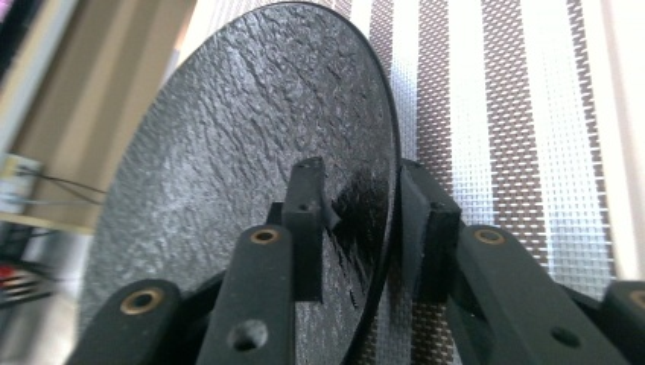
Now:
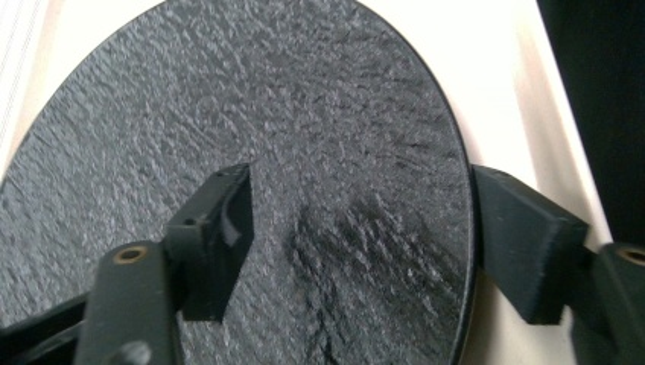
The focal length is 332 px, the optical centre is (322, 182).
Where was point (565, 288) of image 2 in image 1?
on the gripper
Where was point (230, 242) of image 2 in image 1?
on the gripper
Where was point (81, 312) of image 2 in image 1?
on the gripper
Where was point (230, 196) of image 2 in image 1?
on the gripper
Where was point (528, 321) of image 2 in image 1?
on the gripper
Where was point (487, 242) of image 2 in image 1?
on the gripper
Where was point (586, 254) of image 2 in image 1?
on the gripper
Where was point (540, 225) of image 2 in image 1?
on the gripper
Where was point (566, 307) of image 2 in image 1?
on the gripper
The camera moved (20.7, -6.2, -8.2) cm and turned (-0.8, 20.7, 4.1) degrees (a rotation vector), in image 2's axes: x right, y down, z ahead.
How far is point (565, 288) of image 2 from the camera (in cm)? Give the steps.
Match in image 1: it moves with the camera, so can't triangulate
Depth ~ 6.6 cm
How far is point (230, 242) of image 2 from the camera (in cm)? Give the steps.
Match in image 1: it moves with the camera, so can't triangulate
Depth ~ 8.0 cm
